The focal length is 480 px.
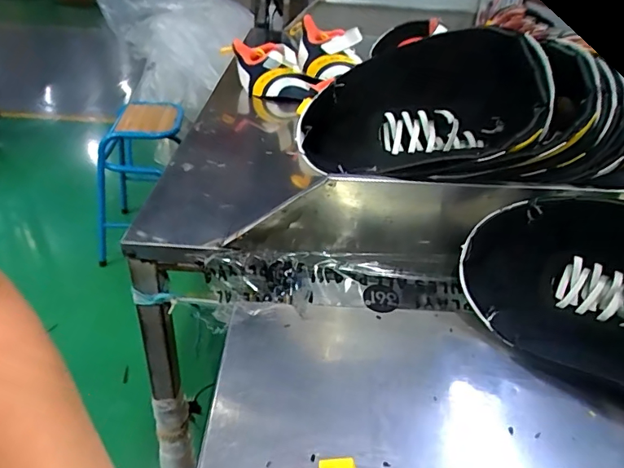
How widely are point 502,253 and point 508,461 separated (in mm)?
183

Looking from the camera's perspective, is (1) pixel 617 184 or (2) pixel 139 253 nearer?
(1) pixel 617 184

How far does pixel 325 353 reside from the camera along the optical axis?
1.303 feet

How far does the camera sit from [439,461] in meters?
0.320

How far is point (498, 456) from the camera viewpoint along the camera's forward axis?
1.073ft

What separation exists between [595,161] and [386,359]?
25.9 centimetres

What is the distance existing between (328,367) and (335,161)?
18.7cm

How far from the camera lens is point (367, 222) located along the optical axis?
45.5 centimetres

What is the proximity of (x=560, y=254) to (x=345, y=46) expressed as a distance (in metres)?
0.611

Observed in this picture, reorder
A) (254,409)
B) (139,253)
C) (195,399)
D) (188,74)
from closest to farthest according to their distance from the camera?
(254,409), (139,253), (195,399), (188,74)

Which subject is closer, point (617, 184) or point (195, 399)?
point (617, 184)

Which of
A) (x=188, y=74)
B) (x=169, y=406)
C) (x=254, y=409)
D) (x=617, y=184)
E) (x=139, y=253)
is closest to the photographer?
(x=254, y=409)

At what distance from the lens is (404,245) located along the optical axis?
0.474 meters

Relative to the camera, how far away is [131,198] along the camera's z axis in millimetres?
2185

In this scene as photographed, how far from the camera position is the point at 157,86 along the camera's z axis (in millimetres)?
1935

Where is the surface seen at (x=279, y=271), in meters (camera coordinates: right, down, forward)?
(-0.032, 0.037, 0.478)

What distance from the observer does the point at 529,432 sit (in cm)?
34.4

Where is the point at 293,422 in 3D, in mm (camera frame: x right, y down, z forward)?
(-13, 133, 335)

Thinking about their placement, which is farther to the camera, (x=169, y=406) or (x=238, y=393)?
(x=169, y=406)

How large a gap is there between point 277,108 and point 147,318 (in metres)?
0.528

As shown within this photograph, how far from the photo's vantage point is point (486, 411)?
356 mm

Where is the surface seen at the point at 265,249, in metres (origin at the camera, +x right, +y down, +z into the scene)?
(-0.047, 0.016, 0.482)

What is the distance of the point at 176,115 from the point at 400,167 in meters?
1.692
